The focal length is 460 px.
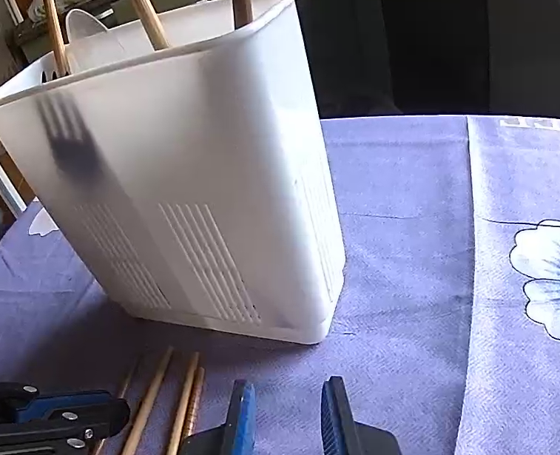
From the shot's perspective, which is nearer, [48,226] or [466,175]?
[466,175]

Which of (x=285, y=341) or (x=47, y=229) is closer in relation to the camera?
(x=285, y=341)

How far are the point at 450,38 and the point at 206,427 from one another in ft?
4.002

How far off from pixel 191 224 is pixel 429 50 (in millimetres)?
1326

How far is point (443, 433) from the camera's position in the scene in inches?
6.92

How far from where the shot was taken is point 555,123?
335 millimetres

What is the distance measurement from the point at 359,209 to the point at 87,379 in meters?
0.206

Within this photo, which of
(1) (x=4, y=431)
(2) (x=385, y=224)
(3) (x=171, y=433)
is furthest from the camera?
(2) (x=385, y=224)

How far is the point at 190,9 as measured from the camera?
0.181 metres

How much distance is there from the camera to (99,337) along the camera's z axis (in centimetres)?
27.0

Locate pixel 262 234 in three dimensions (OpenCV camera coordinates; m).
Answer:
(-0.007, 0.003, 0.177)

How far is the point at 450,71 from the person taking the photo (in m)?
1.213

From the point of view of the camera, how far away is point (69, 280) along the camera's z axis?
1.066 ft

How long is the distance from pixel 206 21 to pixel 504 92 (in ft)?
3.330

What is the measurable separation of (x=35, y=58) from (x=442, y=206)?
175.8 centimetres

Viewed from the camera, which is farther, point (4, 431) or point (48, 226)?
point (48, 226)

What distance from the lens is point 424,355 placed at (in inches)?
8.25

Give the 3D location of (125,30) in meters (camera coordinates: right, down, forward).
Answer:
(-0.074, -0.097, 0.198)

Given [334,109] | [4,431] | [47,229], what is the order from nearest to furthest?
[4,431], [47,229], [334,109]

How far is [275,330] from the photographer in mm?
227

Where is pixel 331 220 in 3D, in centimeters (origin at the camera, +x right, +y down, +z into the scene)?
(2.5, -0.4, 21.7)

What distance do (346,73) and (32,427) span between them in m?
1.953

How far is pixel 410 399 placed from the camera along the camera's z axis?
0.194 meters
